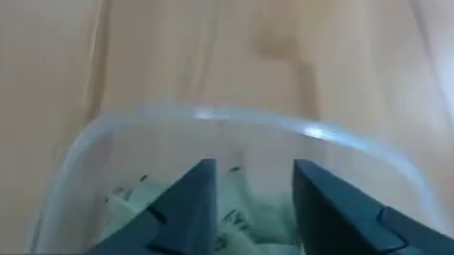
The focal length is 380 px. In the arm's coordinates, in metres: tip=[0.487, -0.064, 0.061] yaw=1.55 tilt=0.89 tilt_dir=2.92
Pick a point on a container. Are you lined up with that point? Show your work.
Container: at (150, 142)
Where the gripper would land, going straight down: (243, 201)
Error right in the image ≈ -0.032 m
Error up in the image ≈ 0.037 m
Image right, in the arm's axes = (cos(yaw), sin(yaw)) = (cos(1.55), sin(1.55)) = (0.021, 1.000)
Image up, in the arm's axes = (-sin(yaw), cos(yaw)) = (-1.000, 0.021)
Move = error right · image right + error up · image up = -0.032 · (0.021, 1.000) + 0.037 · (-1.000, 0.021) = (-0.038, -0.031) m
New position = tip + move = (0.487, -0.064) + (-0.038, -0.031) = (0.449, -0.095) m
Distance to move = √((-0.038)² + (-0.031)²) = 0.049 m
Lined up (within 0.02 m)? 0.049 ≥ 0.02, so no
